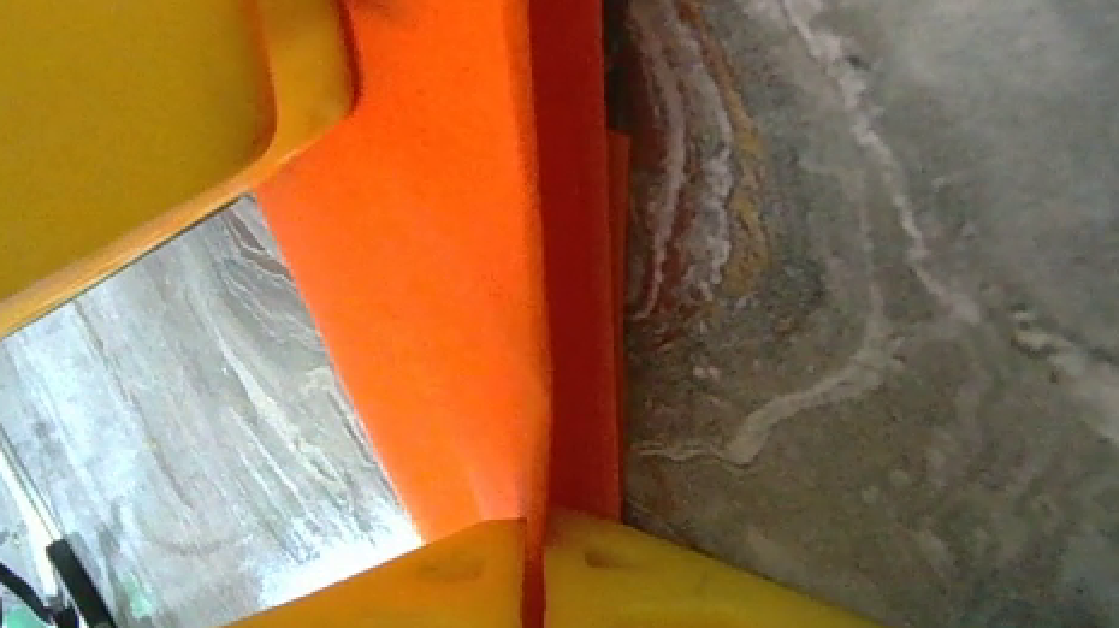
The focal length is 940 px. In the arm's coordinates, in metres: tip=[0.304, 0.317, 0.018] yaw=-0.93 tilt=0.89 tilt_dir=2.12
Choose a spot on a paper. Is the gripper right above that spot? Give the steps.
Paper: at (443, 58)
Where the gripper would land: (571, 540)
Gap right in the image ≈ -0.008 m
Gap up in the image ≈ 0.050 m
Image right, in the arm's axes = (cos(yaw), sin(yaw)) = (cos(-0.93), sin(-0.93)) = (0.598, -0.802)
Image up, in the arm's axes = (-sin(yaw), cos(yaw)) = (0.802, 0.598)
Move = gap right × image right + gap up × image up = -0.008 × (0.598, -0.802) + 0.050 × (0.802, 0.598) = (0.035, 0.036) m
Target = tip + move = (0.304, 0.317) + (0.035, 0.036) = (0.339, 0.353) m
Distance to move = √(0.035² + 0.036²) = 0.050 m
Lined up (within 0.02 m)? 0.050 ≥ 0.02, so no
